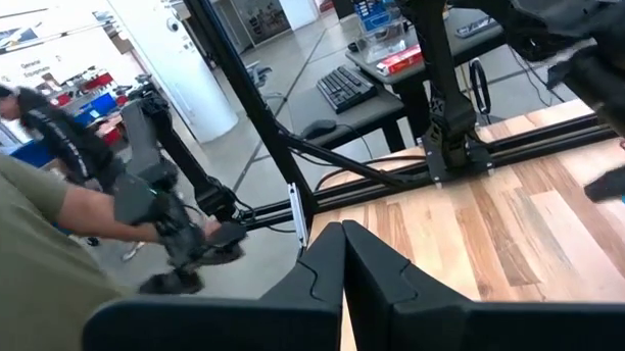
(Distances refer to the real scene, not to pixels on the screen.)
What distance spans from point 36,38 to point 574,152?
6.135 metres

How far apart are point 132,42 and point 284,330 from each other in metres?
4.733

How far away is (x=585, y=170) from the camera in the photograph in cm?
59.5

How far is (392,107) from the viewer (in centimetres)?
99.7

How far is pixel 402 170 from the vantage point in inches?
31.29

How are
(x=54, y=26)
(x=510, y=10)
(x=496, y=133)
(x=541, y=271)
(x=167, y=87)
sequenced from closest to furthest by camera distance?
(x=510, y=10), (x=541, y=271), (x=496, y=133), (x=167, y=87), (x=54, y=26)

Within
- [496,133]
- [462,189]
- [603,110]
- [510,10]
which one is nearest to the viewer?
[603,110]

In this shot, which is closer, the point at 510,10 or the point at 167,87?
the point at 510,10

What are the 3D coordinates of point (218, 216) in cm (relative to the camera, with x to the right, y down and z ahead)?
(-25.6, 11.2, 89.4)

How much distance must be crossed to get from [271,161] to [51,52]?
393.8 cm

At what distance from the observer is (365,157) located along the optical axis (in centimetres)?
99.9

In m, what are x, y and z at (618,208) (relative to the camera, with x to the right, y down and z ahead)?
(0.476, 0.052, 0.511)

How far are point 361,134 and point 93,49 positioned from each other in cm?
544.1

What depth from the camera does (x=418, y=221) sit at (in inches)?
26.37

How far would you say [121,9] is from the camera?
3.694m

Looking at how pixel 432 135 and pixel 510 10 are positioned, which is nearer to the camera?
pixel 510 10

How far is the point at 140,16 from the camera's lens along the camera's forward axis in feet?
12.393

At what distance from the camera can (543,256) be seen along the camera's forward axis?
0.500 meters

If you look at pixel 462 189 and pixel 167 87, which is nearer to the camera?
pixel 462 189

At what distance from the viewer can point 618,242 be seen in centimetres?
47.0

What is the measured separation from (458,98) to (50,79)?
589.4cm

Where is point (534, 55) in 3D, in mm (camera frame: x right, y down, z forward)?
(253, -137, 374)

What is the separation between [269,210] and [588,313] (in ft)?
2.954
